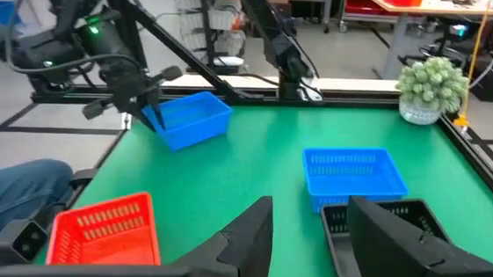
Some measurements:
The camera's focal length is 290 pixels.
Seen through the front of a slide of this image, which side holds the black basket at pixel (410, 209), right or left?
right
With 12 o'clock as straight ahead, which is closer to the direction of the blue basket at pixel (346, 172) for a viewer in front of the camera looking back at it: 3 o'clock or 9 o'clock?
9 o'clock
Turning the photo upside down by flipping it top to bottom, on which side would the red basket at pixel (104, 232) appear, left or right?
left
